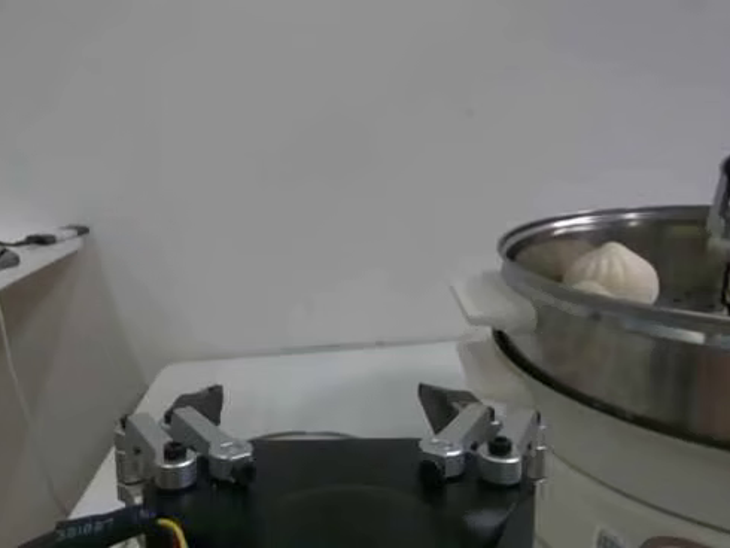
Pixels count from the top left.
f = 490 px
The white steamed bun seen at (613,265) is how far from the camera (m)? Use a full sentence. Relative to the camera, the white steamed bun seen at (613,265) sits at a depth of 0.424 meters.
